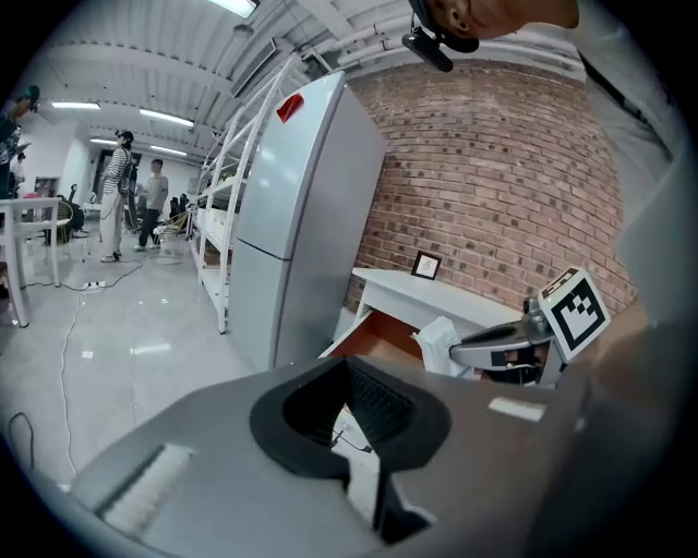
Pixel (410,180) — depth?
Around 86.9 centimeters
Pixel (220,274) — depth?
Around 87.5 centimeters
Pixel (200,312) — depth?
Around 108.5 centimeters
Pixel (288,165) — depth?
Around 54.3 centimeters
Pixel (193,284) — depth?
Around 141.6 centimeters
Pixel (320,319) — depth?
Around 91.5 centimeters
